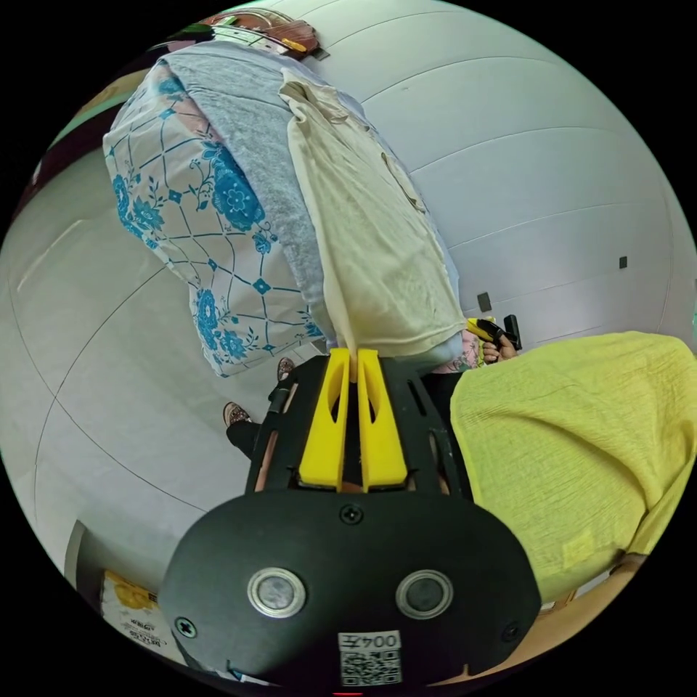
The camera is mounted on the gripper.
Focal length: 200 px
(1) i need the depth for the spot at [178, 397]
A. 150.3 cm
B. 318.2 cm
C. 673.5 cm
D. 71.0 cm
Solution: D
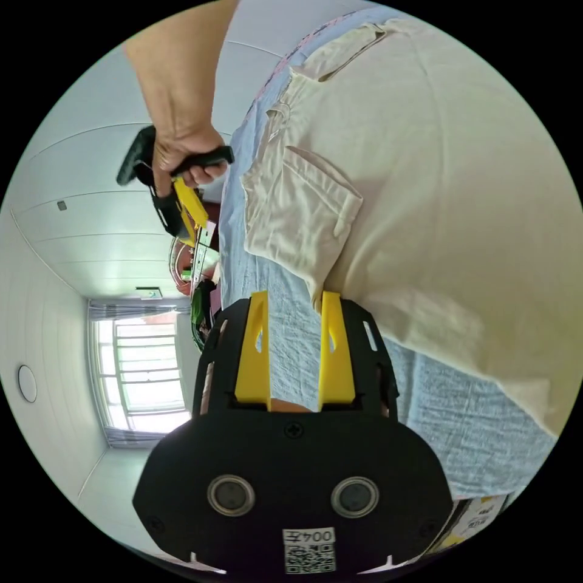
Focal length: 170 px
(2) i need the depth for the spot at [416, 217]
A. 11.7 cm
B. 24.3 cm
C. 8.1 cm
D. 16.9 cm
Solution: A
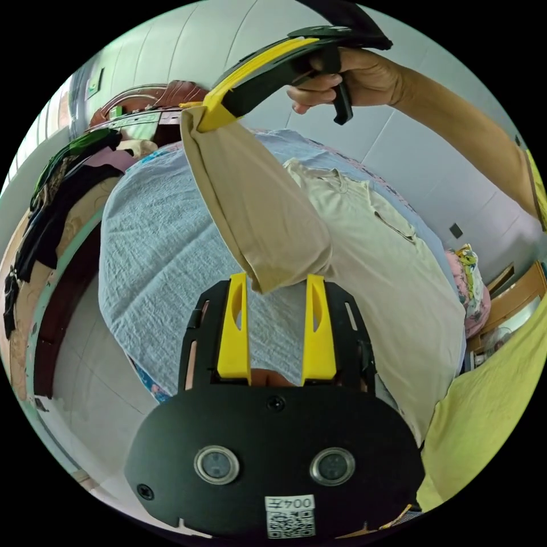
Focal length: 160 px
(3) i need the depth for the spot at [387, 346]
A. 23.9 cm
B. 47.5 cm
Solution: A
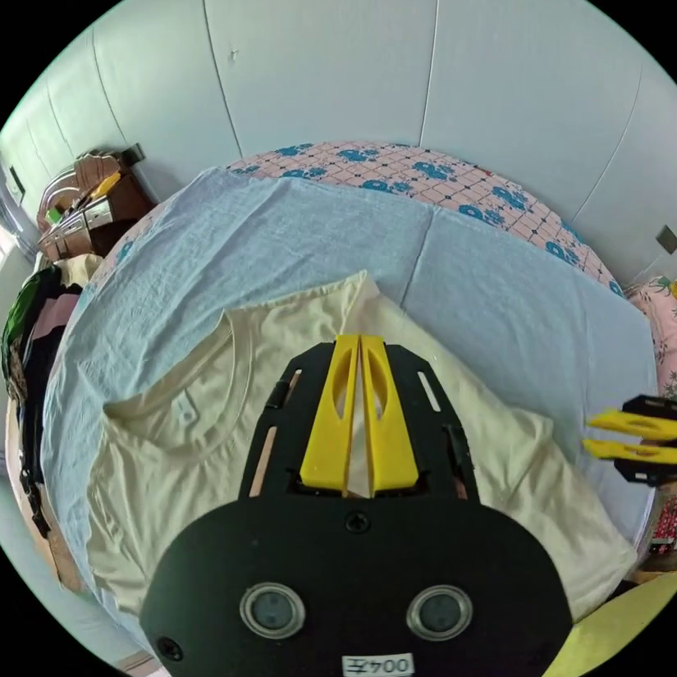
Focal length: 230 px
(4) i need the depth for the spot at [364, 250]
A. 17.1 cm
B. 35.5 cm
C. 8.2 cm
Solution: B
